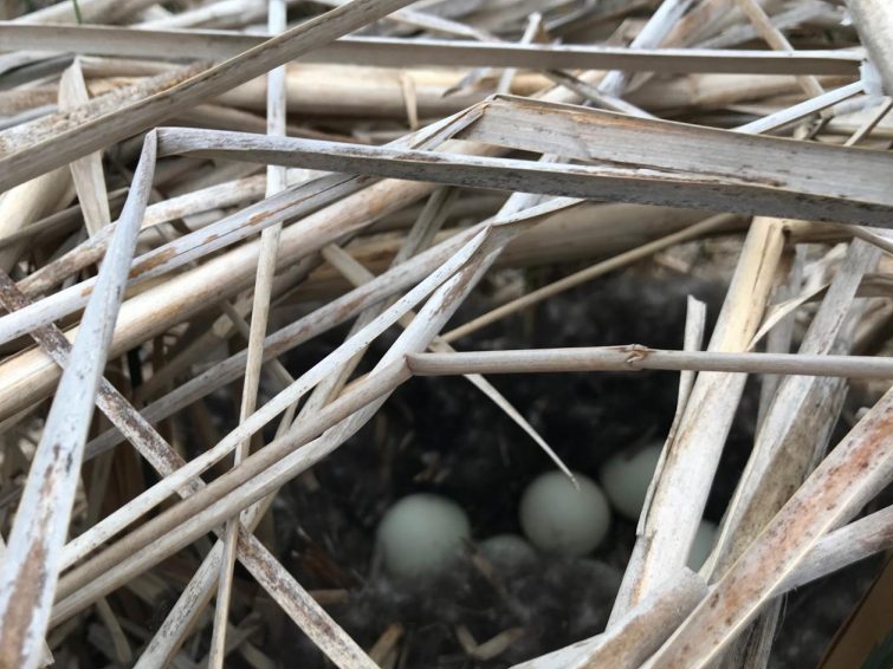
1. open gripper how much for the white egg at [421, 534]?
About 4.0 cm.
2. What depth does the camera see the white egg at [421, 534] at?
About 83.1 cm.
